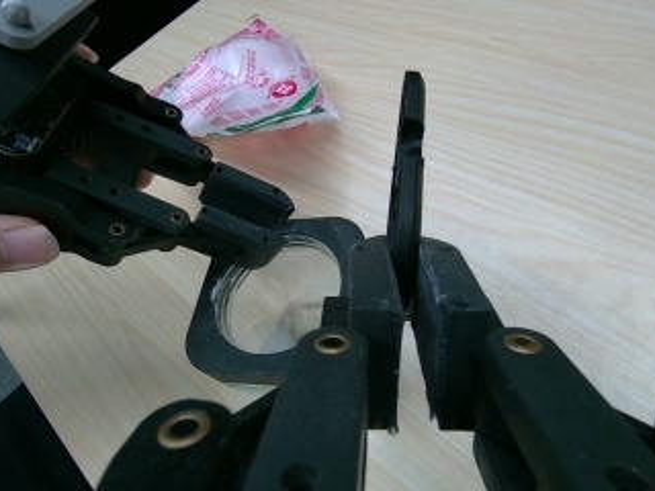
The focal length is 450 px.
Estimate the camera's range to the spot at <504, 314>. 0.24 metres.
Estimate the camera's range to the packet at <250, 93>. 0.34 metres.
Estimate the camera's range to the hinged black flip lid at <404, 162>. 0.10 metres.
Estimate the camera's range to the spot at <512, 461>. 0.06 metres.
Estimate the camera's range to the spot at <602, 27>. 0.34 metres.
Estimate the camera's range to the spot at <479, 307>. 0.07 metres.
